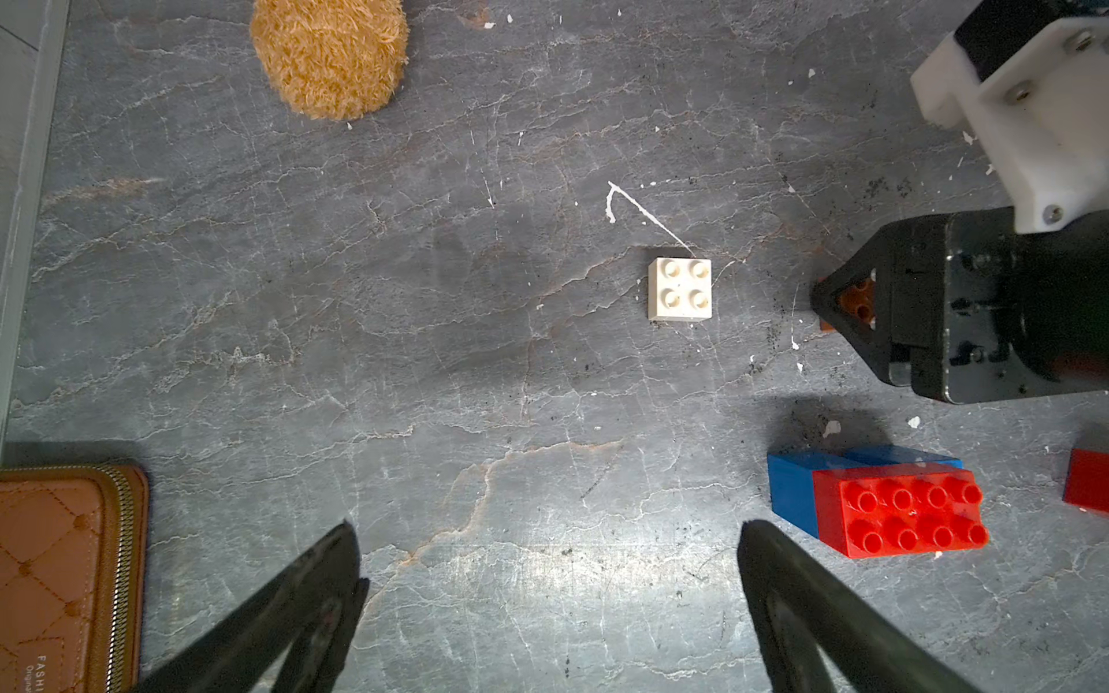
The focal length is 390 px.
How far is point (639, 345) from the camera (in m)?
0.23
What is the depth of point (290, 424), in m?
0.22
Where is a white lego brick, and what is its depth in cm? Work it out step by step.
Position in the image: (679, 278)
Edges: (648, 289), (710, 289)
Span in the image = 710 - 648 = 62 px
Real span ≈ 3.5 cm
Distance from the camera = focal length × real span / span in the image = 390 × 3.5 / 62 = 22.0 cm
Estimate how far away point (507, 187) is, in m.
0.24
